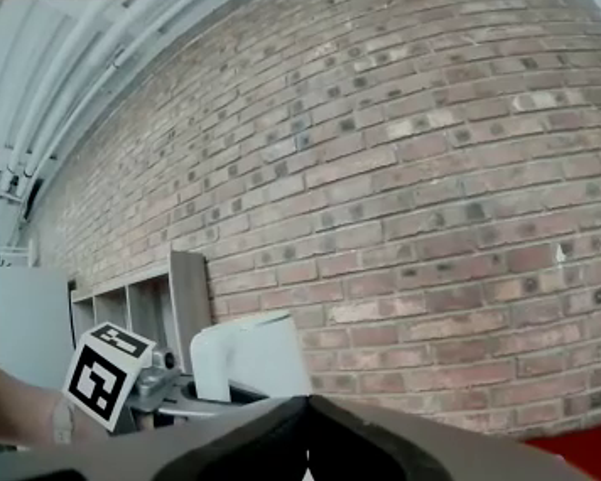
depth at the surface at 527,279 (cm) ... 42.2
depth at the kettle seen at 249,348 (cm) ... 26.5
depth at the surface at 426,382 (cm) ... 47.9
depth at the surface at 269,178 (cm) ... 73.0
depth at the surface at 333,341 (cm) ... 58.8
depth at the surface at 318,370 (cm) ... 59.3
